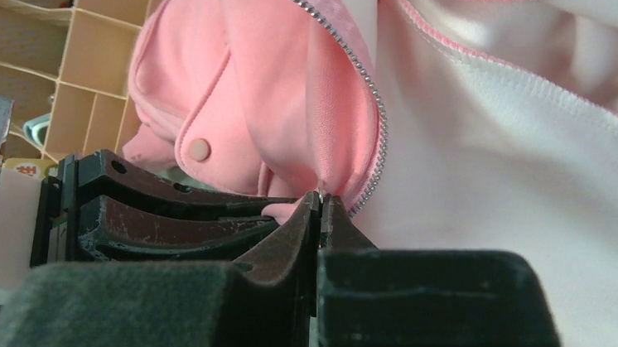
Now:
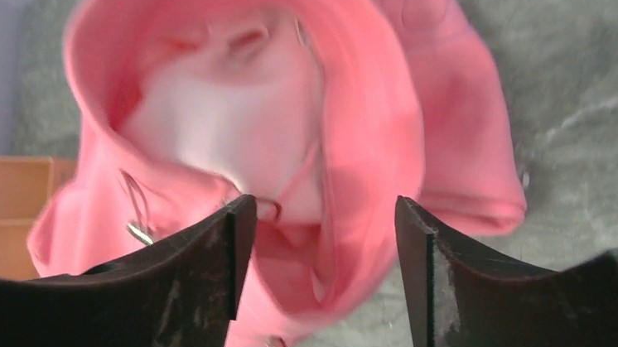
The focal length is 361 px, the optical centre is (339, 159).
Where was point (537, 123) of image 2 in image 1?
out of view
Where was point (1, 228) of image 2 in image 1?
[94, 21]
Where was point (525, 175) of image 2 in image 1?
out of view
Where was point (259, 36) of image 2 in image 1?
out of view
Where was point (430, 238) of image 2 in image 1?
on the gripper
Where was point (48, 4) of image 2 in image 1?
out of view
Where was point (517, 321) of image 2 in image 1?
on the gripper
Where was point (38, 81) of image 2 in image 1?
out of view
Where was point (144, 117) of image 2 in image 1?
out of view
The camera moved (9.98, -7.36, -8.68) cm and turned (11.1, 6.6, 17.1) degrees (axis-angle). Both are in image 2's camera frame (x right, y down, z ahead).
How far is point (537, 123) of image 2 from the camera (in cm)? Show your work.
Same point in image 1: out of view, so can't triangulate
Depth ≈ 22.5 cm
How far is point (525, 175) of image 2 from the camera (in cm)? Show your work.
Same point in image 1: out of view, so can't triangulate
Depth ≈ 22.6 cm
